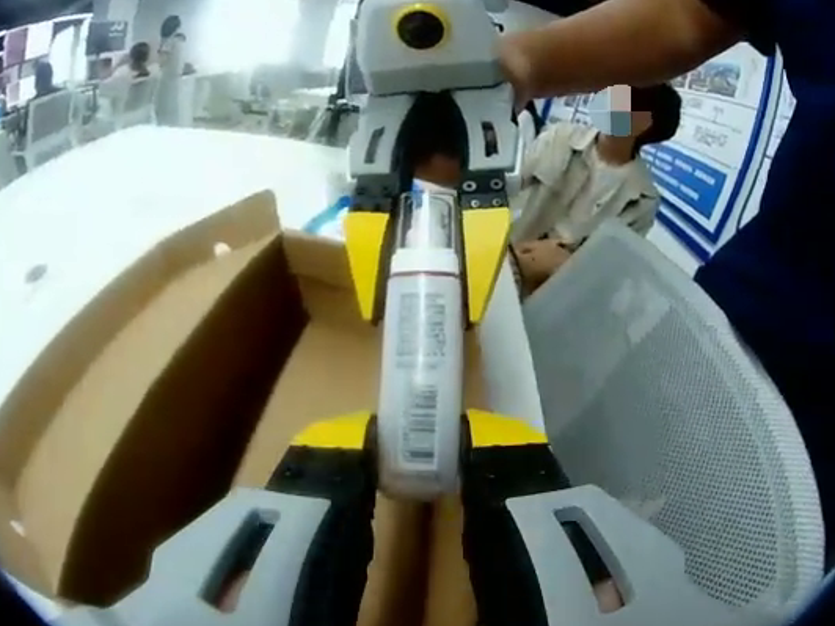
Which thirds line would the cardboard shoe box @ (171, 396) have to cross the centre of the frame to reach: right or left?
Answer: right
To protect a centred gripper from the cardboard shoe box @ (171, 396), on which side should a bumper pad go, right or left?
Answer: left
